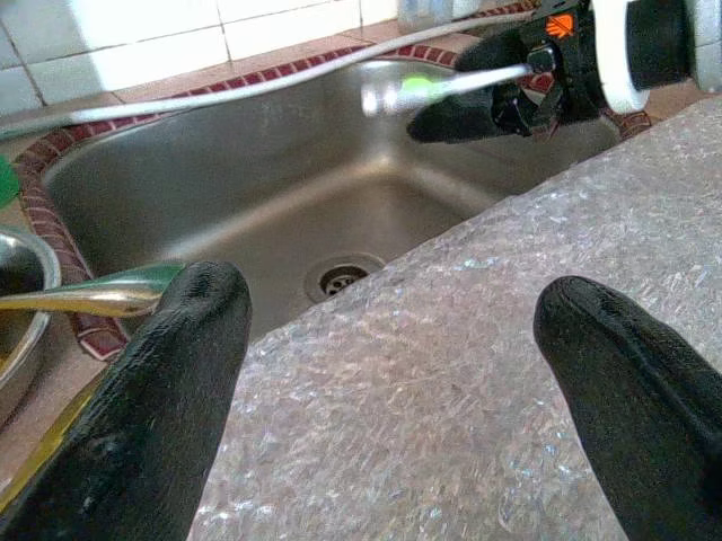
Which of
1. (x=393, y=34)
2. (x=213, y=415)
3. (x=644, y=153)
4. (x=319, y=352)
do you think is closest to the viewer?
(x=213, y=415)

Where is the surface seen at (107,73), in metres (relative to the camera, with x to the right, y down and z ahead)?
(-0.249, -0.189, 0.438)

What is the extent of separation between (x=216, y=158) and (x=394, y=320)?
35.6cm

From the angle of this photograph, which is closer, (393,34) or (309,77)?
(309,77)

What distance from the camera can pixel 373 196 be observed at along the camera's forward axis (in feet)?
1.81

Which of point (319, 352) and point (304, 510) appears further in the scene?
point (319, 352)

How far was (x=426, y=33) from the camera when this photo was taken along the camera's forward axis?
52.1 cm

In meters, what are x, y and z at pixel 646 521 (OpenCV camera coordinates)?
(0.043, 0.039, 0.069)

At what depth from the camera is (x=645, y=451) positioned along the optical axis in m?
0.07

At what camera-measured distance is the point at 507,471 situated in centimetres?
12.4

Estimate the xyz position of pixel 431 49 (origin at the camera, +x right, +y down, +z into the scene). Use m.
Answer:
(0.074, -0.245, 0.505)

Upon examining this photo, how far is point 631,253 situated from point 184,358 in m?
0.18

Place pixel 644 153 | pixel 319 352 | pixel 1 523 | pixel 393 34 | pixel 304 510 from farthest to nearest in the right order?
1. pixel 393 34
2. pixel 644 153
3. pixel 319 352
4. pixel 304 510
5. pixel 1 523

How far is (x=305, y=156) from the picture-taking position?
0.52 metres

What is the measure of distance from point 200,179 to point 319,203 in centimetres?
14.2

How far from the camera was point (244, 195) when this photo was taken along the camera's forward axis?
495 millimetres

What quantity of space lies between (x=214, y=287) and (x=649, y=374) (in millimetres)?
75

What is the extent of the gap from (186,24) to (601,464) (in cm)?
52.7

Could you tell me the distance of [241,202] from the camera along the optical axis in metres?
0.50

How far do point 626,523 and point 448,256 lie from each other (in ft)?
0.41

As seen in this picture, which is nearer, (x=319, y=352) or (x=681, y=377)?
(x=681, y=377)

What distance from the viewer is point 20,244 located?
20.3cm

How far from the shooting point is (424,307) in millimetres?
168
